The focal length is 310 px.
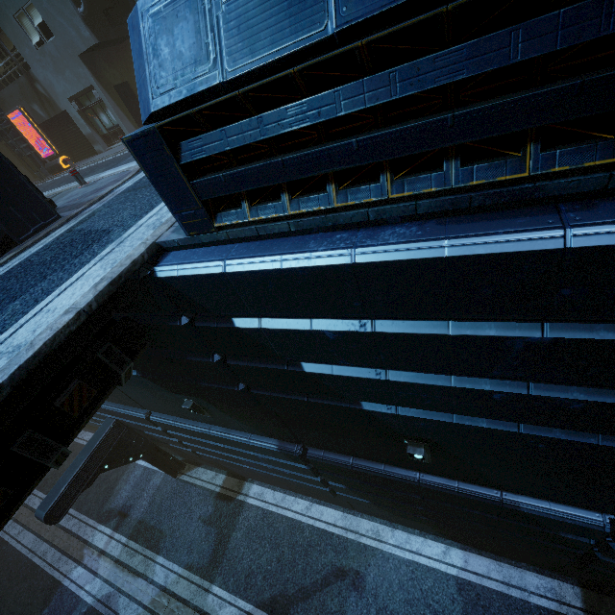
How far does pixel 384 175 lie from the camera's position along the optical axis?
8.57 feet

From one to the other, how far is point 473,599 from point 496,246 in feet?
39.1

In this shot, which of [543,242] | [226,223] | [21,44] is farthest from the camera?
[21,44]

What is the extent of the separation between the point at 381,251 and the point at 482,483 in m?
5.79

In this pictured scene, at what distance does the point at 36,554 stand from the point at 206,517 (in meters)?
9.09

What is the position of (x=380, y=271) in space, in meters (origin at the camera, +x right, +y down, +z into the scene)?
(0.64, -0.32, 2.72)

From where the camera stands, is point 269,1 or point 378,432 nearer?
point 269,1

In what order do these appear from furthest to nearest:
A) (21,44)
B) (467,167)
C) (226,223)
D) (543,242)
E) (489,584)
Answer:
1. (21,44)
2. (489,584)
3. (226,223)
4. (467,167)
5. (543,242)

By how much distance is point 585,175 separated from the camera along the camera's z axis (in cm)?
213

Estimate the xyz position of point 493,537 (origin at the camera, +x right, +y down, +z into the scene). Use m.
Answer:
(4.64, 5.74, 7.67)

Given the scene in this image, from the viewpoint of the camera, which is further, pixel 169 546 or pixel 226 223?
pixel 169 546

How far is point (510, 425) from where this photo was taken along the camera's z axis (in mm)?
3900

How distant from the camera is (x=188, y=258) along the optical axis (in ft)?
12.4

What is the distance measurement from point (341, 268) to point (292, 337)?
1430mm

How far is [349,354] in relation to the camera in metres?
3.80

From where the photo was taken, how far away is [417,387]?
3863 millimetres

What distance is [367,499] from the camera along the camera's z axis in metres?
8.83

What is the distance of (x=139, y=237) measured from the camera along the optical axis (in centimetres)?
451

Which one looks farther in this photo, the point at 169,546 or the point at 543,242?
the point at 169,546

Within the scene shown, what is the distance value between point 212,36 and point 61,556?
21.1 metres

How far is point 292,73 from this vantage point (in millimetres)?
2219

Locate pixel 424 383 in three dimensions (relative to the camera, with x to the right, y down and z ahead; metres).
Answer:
(1.43, 0.93, 3.75)

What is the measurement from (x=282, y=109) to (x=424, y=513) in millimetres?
9477
